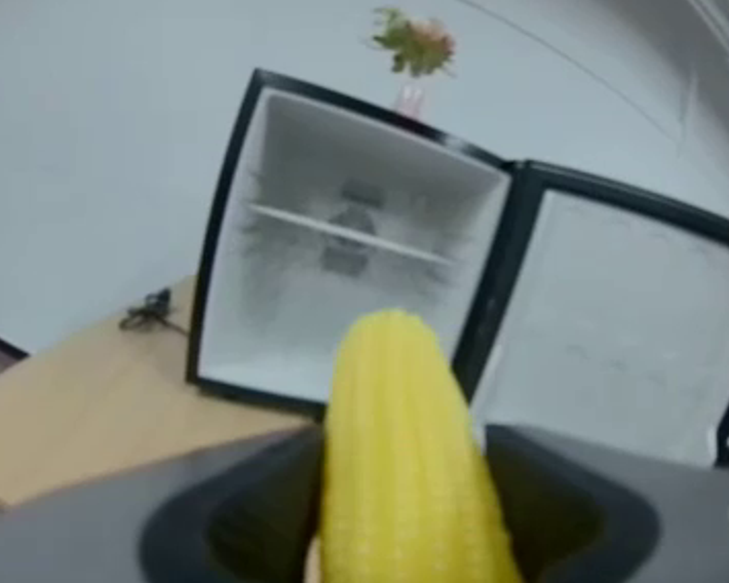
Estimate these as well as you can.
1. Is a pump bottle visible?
no
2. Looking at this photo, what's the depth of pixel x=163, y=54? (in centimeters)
89.2 centimeters
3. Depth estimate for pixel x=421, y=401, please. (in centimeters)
10.7 centimeters
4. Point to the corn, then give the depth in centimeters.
x=409, y=553, 7.6 centimeters
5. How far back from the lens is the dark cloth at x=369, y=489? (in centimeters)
no dark cloth in view
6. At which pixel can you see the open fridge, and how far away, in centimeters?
x=339, y=265, 63.1 centimeters
